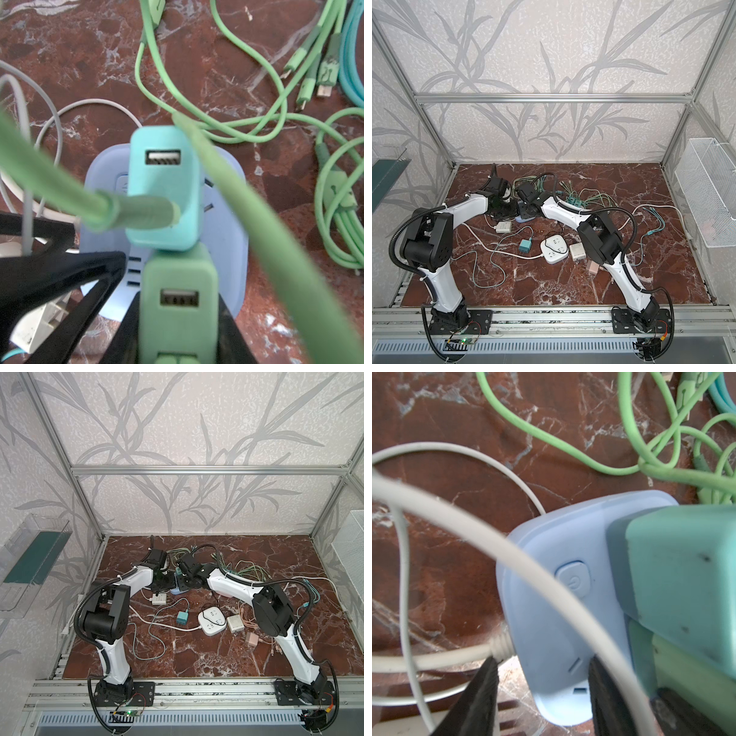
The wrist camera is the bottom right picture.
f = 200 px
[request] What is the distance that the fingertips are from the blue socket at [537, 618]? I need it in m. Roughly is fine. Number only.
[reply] 0.03
